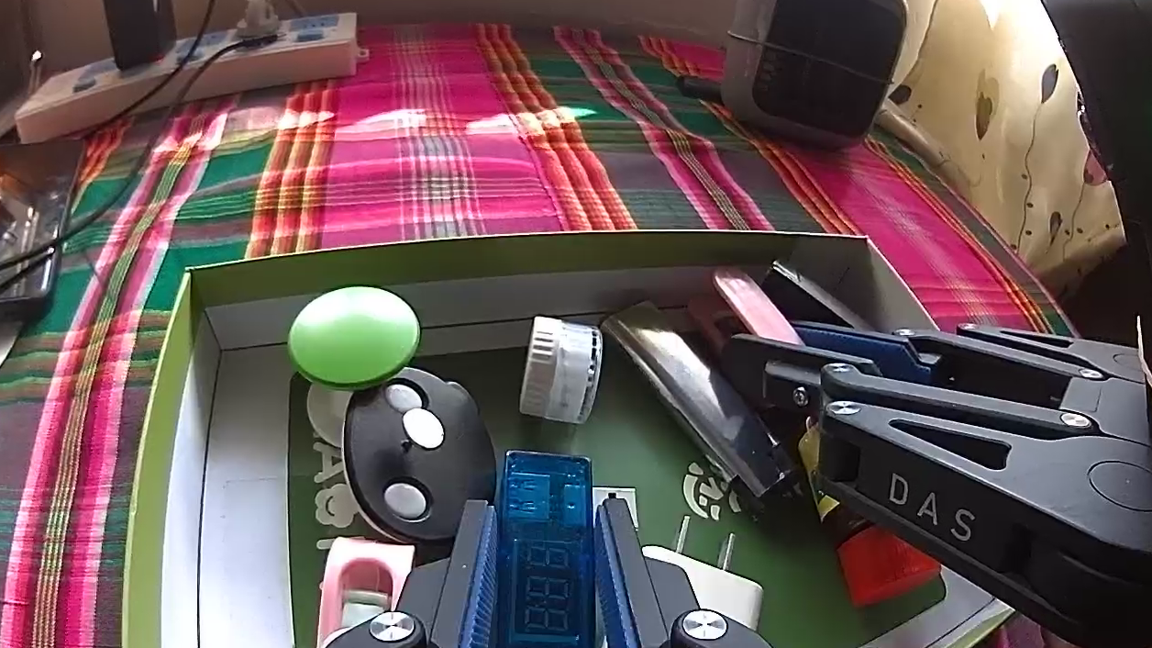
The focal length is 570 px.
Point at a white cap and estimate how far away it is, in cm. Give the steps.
Location: (561, 368)
Endpoints: (553, 420), (571, 322)
Span in pixels = √((571 − 553)² + (420 − 322)²) = 100 px
Real span ≈ 2.7 cm
Depth = focal length × real span ÷ span in pixels = 570 × 2.7 ÷ 100 = 15.4 cm
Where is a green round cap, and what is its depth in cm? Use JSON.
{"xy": [355, 336], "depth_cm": 13.4}
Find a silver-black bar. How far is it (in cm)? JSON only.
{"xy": [699, 400], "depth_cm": 16.3}
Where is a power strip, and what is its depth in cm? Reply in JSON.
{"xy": [194, 79], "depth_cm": 25.2}
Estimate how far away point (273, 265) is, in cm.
14.6
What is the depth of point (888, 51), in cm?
27.3
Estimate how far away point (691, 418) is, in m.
0.163
